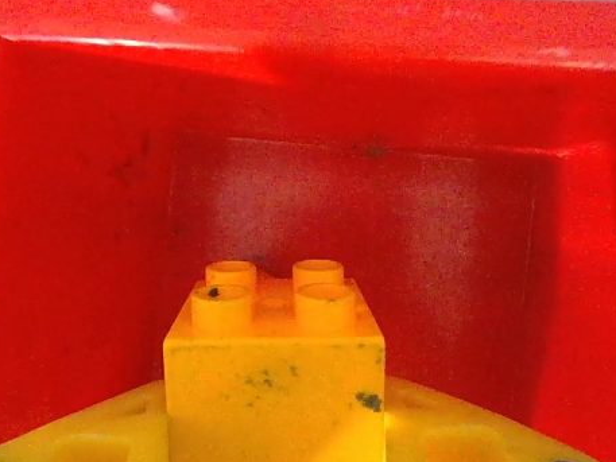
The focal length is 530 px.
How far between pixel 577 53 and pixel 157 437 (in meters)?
0.077

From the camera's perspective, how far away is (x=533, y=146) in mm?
127

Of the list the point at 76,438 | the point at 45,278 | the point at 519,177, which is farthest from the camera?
the point at 519,177

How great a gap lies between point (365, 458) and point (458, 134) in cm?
7.6

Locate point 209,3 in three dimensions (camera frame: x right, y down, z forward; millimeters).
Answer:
(-14, -32, 73)

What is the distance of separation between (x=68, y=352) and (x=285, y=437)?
5.3cm

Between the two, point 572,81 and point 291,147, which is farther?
point 291,147

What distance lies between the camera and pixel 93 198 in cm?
10.4

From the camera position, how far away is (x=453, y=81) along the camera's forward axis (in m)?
0.082

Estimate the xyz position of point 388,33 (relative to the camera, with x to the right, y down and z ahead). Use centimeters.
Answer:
(1.1, -2.7, 7.3)

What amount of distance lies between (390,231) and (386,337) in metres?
0.028

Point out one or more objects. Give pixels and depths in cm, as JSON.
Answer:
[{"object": "yellow studded brick", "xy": [275, 402], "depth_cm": 7.3}]

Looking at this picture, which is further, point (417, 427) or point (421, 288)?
point (421, 288)

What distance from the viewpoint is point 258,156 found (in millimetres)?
141

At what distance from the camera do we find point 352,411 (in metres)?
0.075

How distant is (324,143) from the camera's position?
0.453ft

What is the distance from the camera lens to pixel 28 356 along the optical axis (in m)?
0.090

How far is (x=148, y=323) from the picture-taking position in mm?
140
